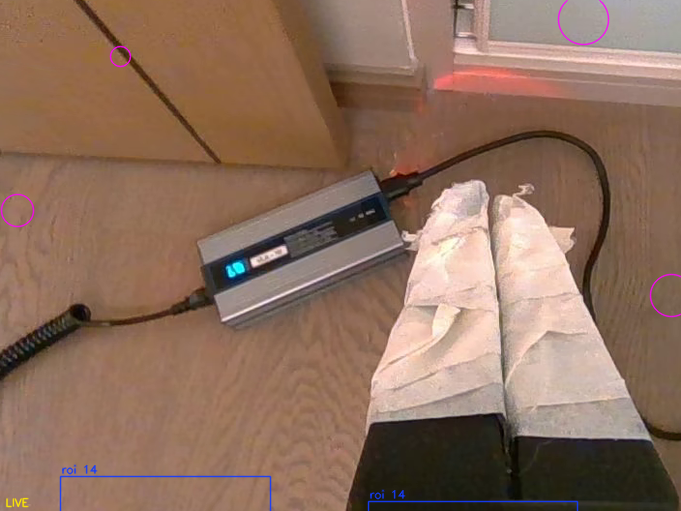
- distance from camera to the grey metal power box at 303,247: 73 cm
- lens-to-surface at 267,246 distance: 74 cm
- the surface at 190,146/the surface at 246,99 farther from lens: The surface at 190,146
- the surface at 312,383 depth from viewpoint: 74 cm
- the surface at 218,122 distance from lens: 71 cm
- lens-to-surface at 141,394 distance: 77 cm
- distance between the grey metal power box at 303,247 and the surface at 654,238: 41 cm
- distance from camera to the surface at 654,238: 71 cm
